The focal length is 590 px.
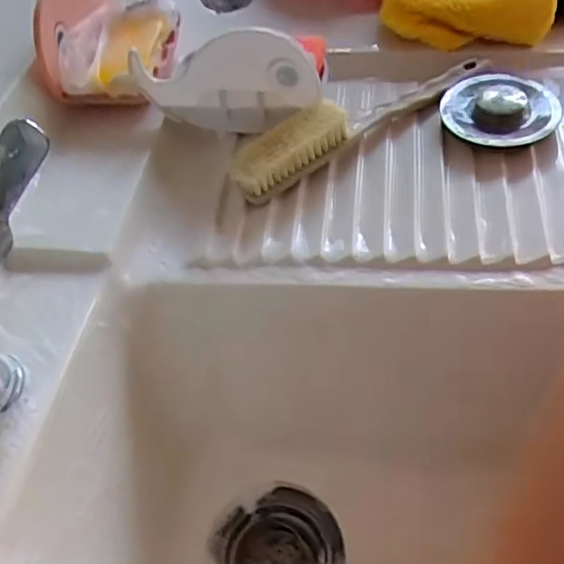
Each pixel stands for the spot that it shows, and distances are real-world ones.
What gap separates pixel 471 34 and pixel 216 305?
302 millimetres

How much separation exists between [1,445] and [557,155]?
39.6cm

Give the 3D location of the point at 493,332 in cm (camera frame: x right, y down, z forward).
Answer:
(14.3, 3.4, 40.1)

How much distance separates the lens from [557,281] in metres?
0.363

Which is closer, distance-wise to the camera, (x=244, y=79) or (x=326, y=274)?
(x=326, y=274)

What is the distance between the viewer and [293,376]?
18.55 inches

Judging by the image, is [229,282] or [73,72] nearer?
[229,282]

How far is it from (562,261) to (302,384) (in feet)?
0.695

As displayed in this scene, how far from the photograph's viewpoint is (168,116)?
0.477 m

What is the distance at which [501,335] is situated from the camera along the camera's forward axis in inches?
15.75

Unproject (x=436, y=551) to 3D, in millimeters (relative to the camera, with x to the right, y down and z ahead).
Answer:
(126, 220, 485)

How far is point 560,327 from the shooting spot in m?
0.381

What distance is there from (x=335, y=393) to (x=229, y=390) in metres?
0.085

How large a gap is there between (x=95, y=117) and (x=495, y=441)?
1.330 feet

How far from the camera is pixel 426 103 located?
18.02 inches

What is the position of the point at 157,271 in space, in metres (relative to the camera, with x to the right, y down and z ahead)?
(-0.087, -0.007, 0.412)

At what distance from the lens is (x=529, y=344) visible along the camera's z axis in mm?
398

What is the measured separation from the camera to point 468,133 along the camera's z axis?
0.421 m

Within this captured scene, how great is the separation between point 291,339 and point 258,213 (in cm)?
9.8

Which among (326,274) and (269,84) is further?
(269,84)

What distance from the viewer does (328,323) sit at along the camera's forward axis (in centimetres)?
43.6
